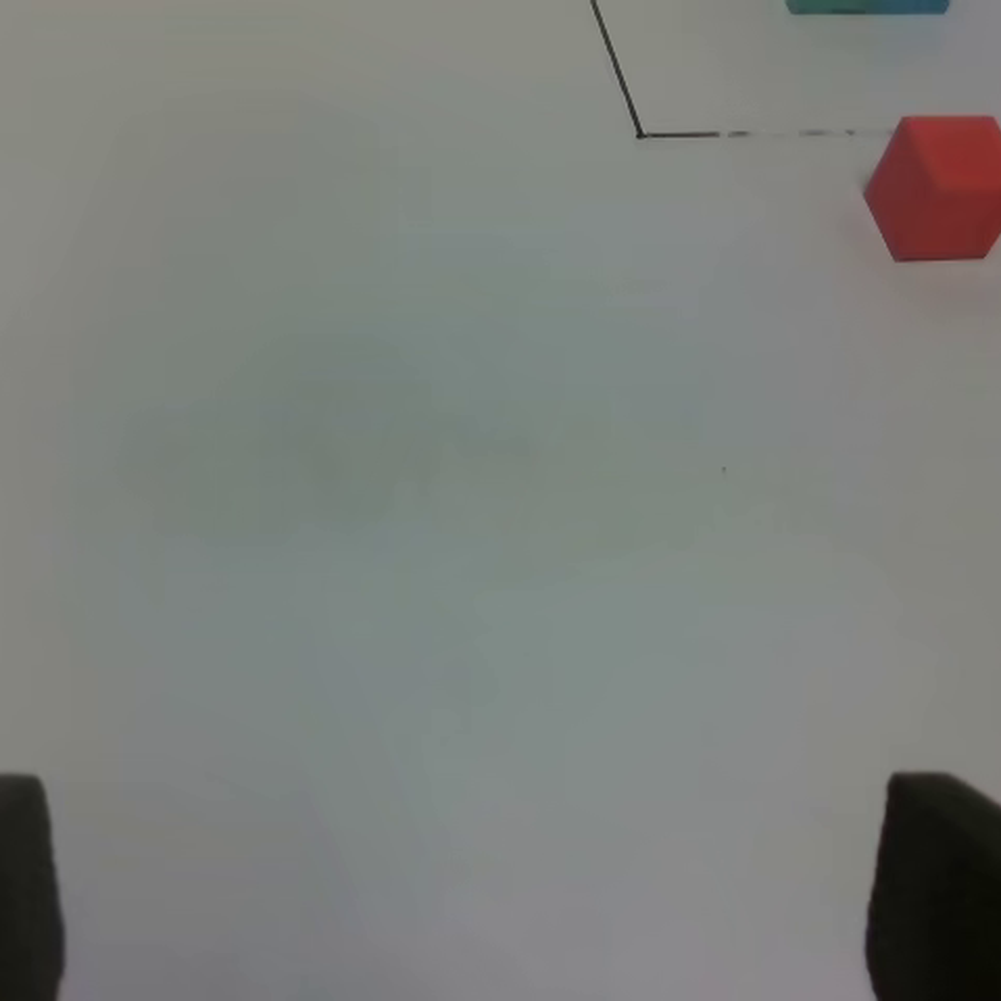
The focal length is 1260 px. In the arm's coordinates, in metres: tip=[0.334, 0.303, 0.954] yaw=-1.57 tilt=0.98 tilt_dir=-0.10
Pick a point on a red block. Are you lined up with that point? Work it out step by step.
Red block: pixel (947, 186)
Spot straight below the gripper: below the image
Error right in the image ≈ 0.217 m
Error up in the image ≈ 0.316 m
Image right, in the arm's axes = (cos(yaw), sin(yaw)) = (cos(-1.57), sin(-1.57)) = (0.001, -1.000)
Image up, in the arm's axes = (-sin(yaw), cos(yaw)) = (1.000, 0.001)
Move = error right × image right + error up × image up = 0.217 × (0.001, -1.000) + 0.316 × (1.000, 0.001) = (0.316, -0.217) m
Goal = tip + move = (0.334, 0.303) + (0.316, -0.217) = (0.650, 0.086) m
Length of the move = √(0.316² + (-0.217)²) = 0.383 m
Lined up (within 0.02 m)? 0.383 ≥ 0.02, so no
